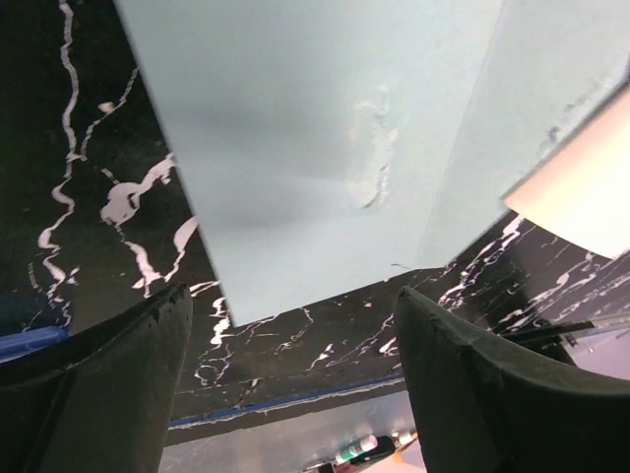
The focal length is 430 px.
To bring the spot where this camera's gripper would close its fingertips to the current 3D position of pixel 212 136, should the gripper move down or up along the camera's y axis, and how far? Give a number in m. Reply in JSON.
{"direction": "up", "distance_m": 0.051}

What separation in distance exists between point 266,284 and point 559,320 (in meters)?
0.44

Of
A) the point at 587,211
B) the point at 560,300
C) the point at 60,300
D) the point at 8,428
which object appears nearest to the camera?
the point at 8,428

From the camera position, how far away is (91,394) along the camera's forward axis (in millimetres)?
77

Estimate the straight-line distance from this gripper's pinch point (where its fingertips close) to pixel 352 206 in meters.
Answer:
0.06

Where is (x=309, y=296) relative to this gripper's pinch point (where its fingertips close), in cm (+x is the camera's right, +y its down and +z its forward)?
(0.5, 1.4, 9.0)

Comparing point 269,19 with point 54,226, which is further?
point 54,226

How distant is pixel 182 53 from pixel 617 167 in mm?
199

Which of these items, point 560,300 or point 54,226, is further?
point 560,300

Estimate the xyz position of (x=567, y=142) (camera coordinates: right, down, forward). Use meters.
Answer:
(0.119, -0.044, 0.205)

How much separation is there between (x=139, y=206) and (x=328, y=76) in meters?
0.08

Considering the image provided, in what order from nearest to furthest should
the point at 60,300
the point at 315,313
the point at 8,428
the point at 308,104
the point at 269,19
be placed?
the point at 8,428 → the point at 269,19 → the point at 308,104 → the point at 60,300 → the point at 315,313

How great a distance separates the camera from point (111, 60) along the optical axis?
104 millimetres

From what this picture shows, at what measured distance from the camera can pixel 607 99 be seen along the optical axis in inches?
7.44

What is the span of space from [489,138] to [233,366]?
20.8 centimetres

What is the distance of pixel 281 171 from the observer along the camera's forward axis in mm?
156

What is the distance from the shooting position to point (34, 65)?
99mm

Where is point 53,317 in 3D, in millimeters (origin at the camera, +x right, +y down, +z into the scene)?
(-112, 35, 176)

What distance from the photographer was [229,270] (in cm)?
19.5

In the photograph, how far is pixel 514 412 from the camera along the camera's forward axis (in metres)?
0.07

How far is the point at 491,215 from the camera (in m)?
0.24

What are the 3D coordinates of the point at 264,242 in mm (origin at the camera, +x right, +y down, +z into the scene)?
(-22, 3, 187)

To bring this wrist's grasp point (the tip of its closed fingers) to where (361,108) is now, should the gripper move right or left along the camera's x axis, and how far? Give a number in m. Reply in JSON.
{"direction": "right", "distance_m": 0.024}

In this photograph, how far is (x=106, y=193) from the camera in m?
0.14

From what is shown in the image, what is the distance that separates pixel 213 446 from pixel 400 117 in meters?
0.40

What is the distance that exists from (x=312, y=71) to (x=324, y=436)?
56.1cm

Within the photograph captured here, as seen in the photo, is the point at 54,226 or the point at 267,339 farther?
the point at 267,339
